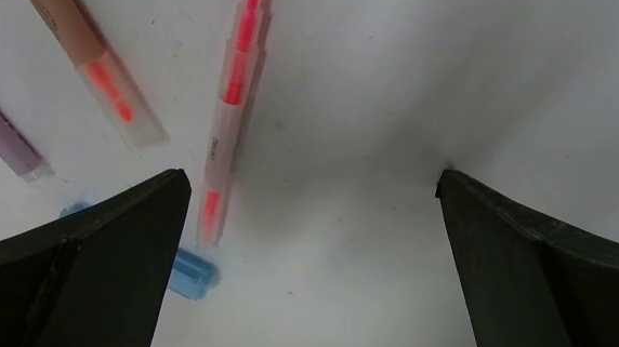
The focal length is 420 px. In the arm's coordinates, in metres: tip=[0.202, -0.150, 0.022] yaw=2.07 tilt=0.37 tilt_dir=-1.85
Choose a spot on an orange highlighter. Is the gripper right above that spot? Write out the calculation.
Orange highlighter: at (241, 48)
Spot straight below the gripper: (321, 160)
Error right in the picture ≈ -0.021 m
Error up in the picture ≈ 0.047 m
Picture right, in the arm's axes = (cos(yaw), sin(yaw)) = (cos(2.07), sin(2.07)) = (-0.479, 0.878)
Picture up, in the arm's axes = (-sin(yaw), cos(yaw)) = (-0.878, -0.479)
Move = error right × picture right + error up × picture up = -0.021 × (-0.479, 0.878) + 0.047 × (-0.878, -0.479) = (-0.031, -0.041) m
New position = tip + move = (0.202, -0.150) + (-0.031, -0.041) = (0.171, -0.191) m
Distance to move = √((-0.031)² + (-0.041)²) = 0.051 m
Lined up (within 0.02 m)? 0.051 ≥ 0.02, so no
